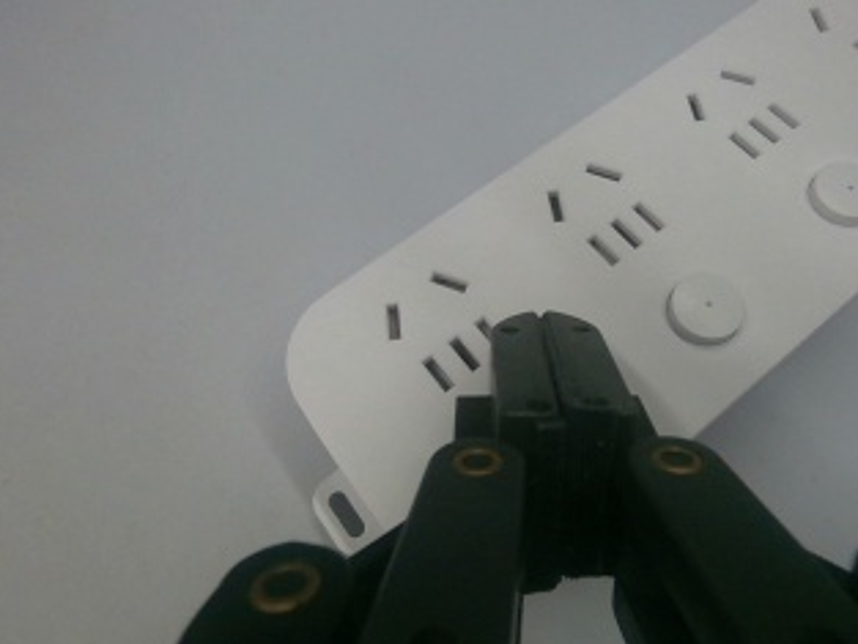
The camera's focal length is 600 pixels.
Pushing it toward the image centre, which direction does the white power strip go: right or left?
left

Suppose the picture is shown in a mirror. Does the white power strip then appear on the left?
yes

